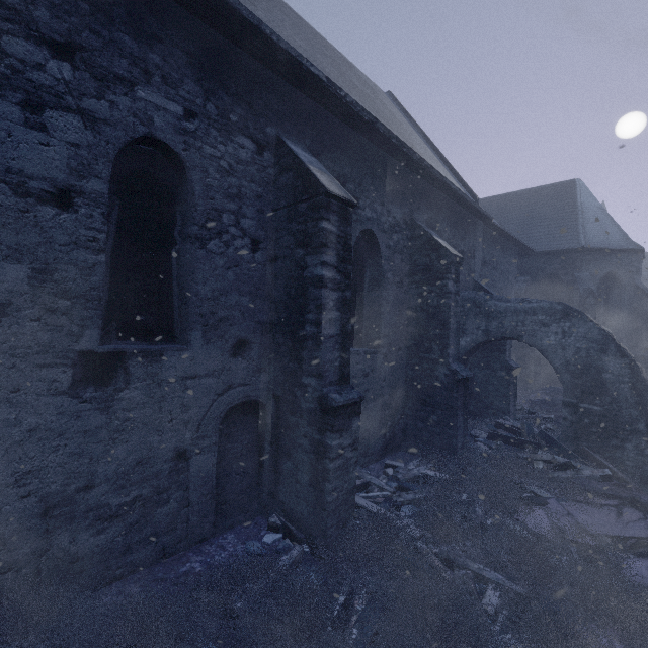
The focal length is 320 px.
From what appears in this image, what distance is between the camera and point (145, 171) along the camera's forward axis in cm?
423

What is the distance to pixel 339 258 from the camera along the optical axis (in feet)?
15.5

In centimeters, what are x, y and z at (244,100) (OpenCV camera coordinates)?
(-119, -335, 486)

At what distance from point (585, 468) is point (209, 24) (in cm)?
1062

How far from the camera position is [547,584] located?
151 inches

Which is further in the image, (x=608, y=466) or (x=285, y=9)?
(x=285, y=9)

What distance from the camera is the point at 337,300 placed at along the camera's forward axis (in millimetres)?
4684

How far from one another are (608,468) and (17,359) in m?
10.5

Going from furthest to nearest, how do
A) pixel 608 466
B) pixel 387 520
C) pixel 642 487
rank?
pixel 608 466
pixel 642 487
pixel 387 520

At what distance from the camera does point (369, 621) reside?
324 cm

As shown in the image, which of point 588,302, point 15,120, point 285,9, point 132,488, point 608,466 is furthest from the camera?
point 588,302

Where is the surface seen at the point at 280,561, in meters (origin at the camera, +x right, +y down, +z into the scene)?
(-0.51, 2.81, 3.84)

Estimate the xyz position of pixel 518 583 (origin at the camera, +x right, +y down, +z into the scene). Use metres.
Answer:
(2.39, 3.18, 3.97)

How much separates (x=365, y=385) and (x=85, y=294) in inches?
210

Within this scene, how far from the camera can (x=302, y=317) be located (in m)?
4.76

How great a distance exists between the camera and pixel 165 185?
4.42 metres

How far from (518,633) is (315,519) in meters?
2.44

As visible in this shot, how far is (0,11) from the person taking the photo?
9.96 feet

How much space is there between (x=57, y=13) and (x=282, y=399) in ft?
16.8

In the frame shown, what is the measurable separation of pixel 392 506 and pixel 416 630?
94.9 inches

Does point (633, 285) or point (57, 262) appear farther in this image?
point (633, 285)

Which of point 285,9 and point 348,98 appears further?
point 285,9

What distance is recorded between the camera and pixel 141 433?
4023mm
